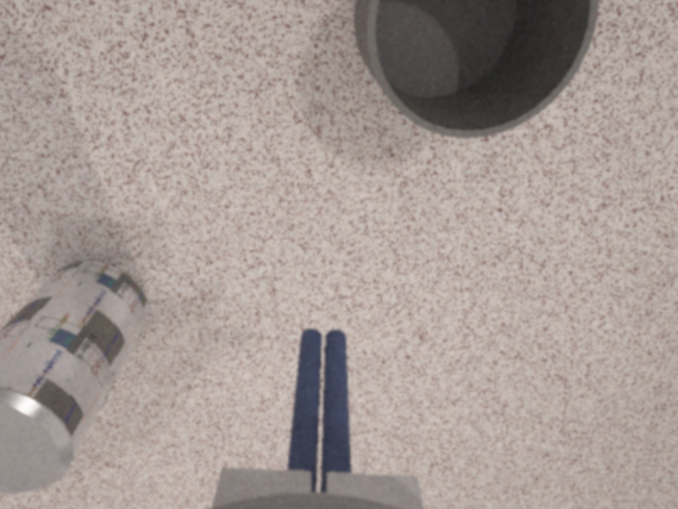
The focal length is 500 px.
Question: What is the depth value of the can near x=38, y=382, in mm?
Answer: It's about 221mm away.

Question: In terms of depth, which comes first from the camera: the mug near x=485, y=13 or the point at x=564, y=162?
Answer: Looks like the mug near x=485, y=13.

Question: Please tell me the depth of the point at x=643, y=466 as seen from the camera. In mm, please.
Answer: That's 414mm.

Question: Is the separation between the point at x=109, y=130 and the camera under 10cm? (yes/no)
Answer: No

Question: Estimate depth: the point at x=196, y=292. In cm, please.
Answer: Estimated at 32.8cm.

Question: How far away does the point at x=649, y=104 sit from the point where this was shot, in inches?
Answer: Around 11.2in.

